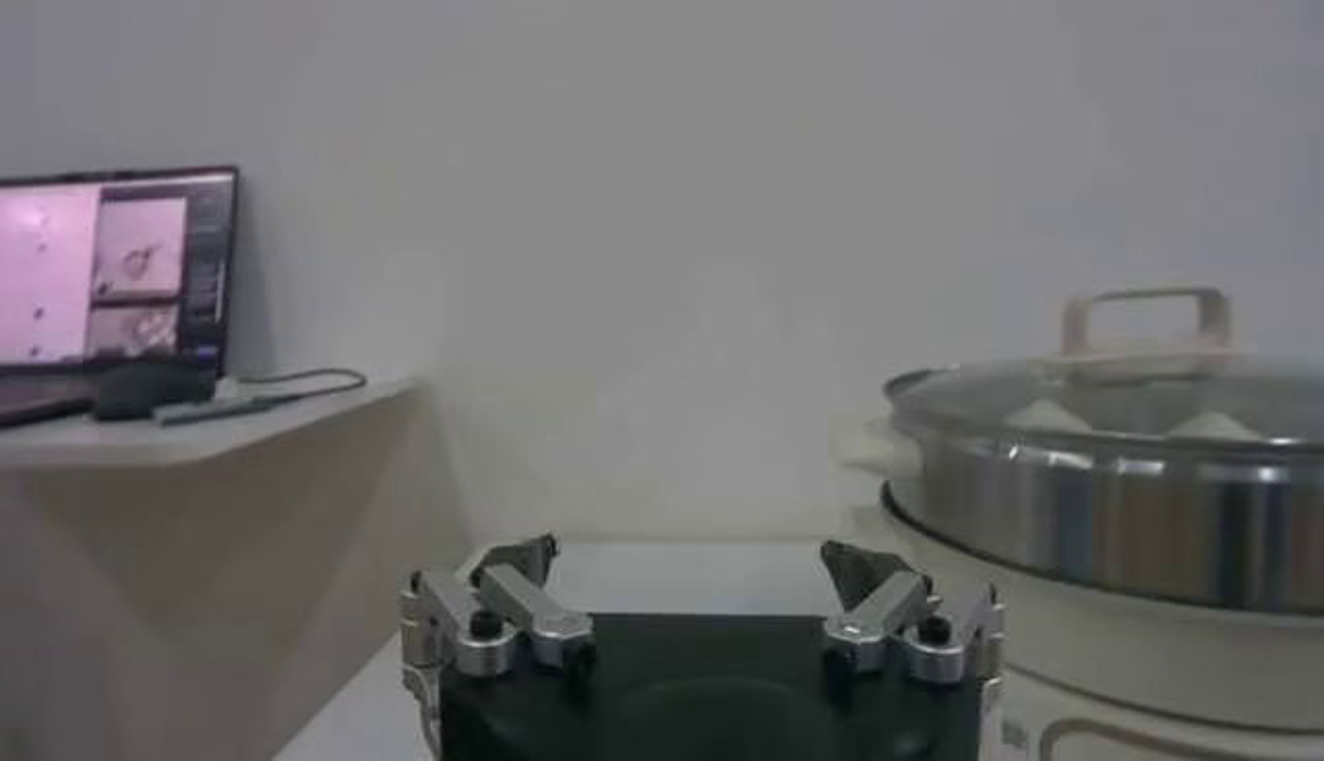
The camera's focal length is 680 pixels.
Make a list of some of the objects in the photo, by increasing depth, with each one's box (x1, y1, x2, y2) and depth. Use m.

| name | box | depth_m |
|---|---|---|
| black computer mouse | [91, 362, 215, 422] | 0.568 |
| black laptop | [0, 168, 238, 428] | 0.813 |

